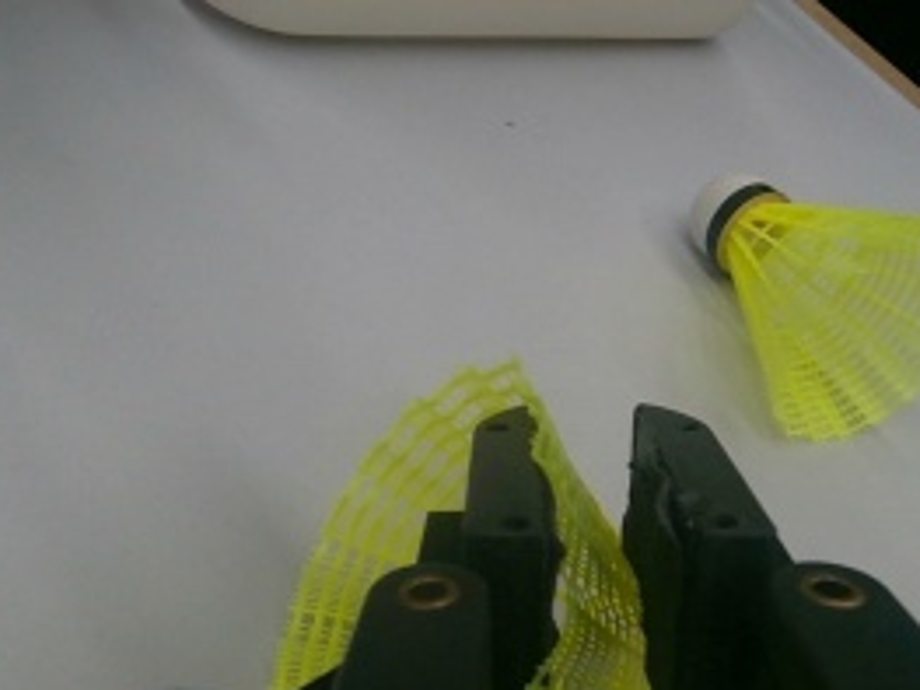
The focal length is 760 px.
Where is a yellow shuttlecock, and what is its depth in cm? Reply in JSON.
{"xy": [865, 285], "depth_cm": 20.2}
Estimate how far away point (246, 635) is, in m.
0.122
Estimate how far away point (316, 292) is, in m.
0.169
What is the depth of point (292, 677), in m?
0.111
